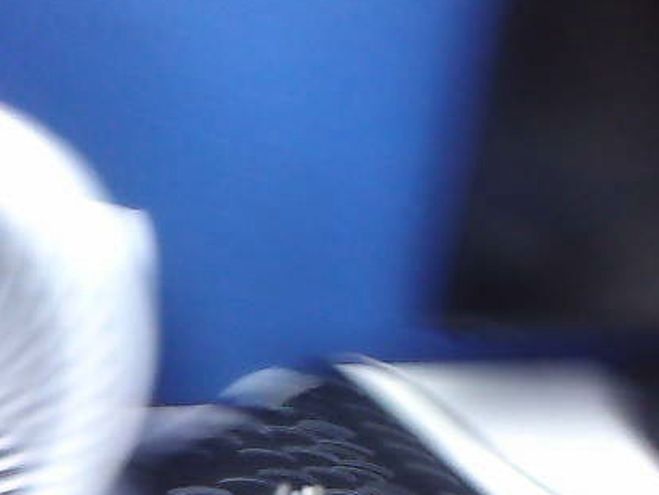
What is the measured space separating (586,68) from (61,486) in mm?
266

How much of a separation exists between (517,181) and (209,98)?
0.533 ft

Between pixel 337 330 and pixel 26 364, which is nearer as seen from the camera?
pixel 26 364

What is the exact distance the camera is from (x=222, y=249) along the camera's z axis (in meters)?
0.433

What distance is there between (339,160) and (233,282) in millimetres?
103

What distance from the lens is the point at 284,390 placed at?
0.472 metres

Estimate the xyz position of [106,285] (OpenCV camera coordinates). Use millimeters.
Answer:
(-84, 14, 282)

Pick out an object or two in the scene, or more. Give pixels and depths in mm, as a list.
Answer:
- keyboard [374, 486]: 405 mm

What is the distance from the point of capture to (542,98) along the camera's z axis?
1.001 ft

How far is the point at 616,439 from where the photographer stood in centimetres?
48.6

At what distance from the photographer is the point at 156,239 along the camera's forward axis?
42.1 centimetres

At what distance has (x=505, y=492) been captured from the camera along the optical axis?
1.463 ft

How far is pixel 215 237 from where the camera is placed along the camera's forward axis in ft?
1.403

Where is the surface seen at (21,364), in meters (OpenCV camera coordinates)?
(-0.115, 0.043, 0.283)

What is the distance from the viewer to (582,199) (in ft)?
1.092

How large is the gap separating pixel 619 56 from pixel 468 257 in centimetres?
11.1
